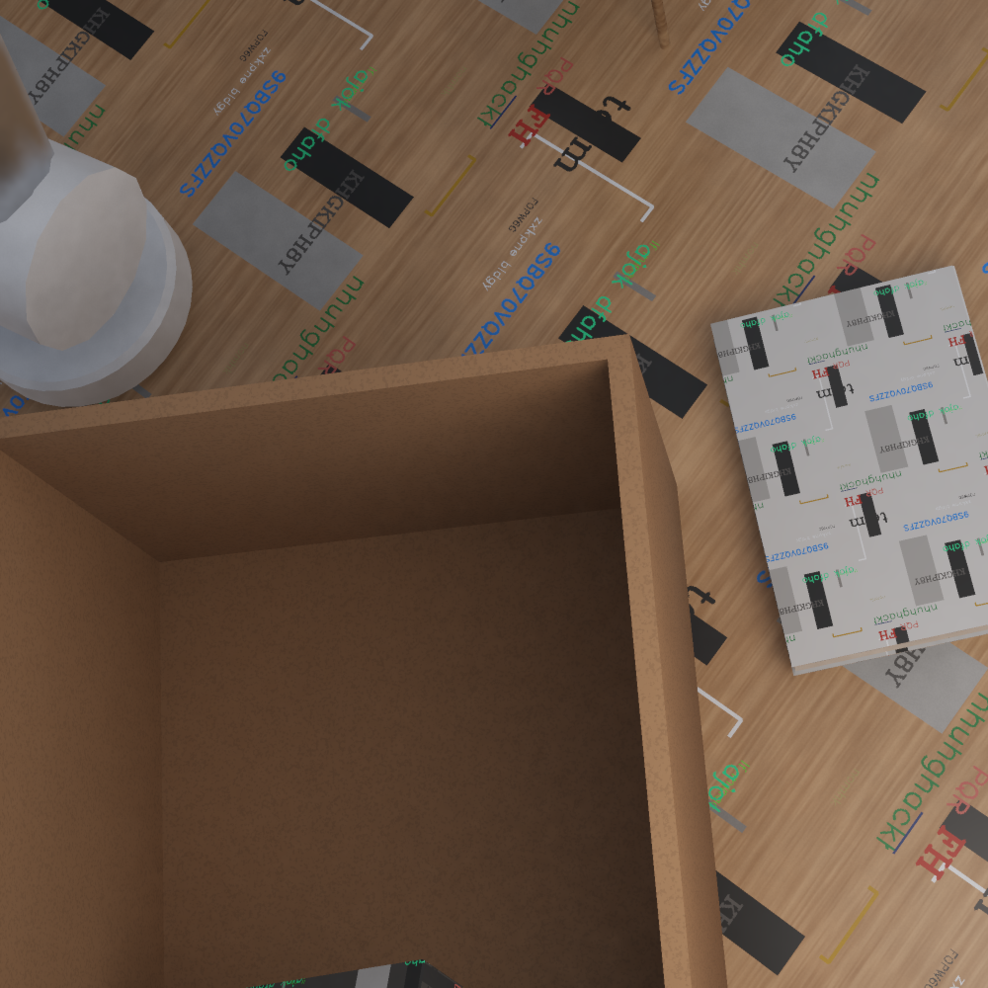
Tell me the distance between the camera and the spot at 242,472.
About 35.0 inches

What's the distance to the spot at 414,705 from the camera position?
About 38.4 inches

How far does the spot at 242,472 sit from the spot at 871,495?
About 12.5 inches

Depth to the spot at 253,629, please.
About 39.5 inches

